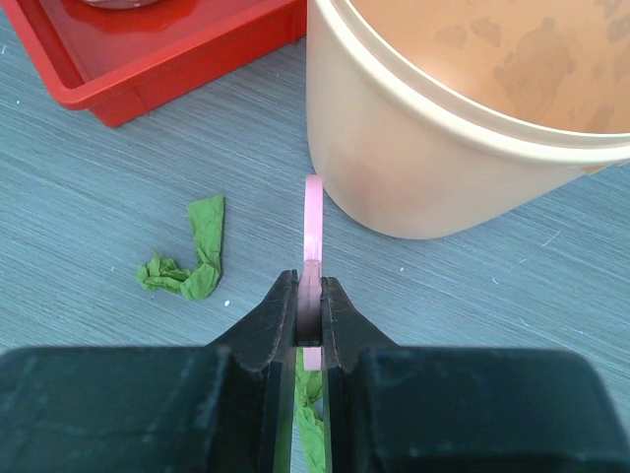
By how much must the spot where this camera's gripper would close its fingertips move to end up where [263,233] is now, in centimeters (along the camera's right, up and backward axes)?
(-5.0, 2.1, -23.1)

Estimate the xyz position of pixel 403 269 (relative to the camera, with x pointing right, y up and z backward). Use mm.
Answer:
(86, -33, -382)

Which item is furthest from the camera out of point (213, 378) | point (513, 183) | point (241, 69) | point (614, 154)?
point (241, 69)

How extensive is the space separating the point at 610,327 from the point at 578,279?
5.5 centimetres

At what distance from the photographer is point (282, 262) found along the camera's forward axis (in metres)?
0.375

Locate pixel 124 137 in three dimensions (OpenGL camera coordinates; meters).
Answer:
(-0.198, 0.102, -0.395)

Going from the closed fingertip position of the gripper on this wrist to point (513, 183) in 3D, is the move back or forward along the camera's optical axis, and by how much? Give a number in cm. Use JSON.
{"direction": "forward", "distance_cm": 4.9}

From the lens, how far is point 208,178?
0.390 meters

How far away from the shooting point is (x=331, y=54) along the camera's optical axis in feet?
0.636

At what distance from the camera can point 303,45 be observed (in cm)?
43.3

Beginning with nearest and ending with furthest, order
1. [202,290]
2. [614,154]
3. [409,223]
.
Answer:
[614,154]
[409,223]
[202,290]

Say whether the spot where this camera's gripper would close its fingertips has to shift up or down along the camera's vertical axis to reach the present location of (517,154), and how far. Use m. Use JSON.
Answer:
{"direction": "up", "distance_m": 0.052}

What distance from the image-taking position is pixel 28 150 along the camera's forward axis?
38.5 centimetres

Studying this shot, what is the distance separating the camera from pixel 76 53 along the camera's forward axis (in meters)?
0.410

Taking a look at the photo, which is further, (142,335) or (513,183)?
(142,335)

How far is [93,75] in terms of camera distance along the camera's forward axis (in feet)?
1.330

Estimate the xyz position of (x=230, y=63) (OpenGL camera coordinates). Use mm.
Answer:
(-90, 181, -403)

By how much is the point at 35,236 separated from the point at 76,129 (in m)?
0.116

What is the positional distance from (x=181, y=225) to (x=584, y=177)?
1.419 feet

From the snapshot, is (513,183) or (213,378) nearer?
(213,378)

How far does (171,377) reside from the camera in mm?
33

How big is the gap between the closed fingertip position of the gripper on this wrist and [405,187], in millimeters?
124

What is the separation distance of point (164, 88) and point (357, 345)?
376mm

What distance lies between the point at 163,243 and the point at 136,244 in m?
0.026

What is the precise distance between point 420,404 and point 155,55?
1.235 ft

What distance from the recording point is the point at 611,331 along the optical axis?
0.381 metres
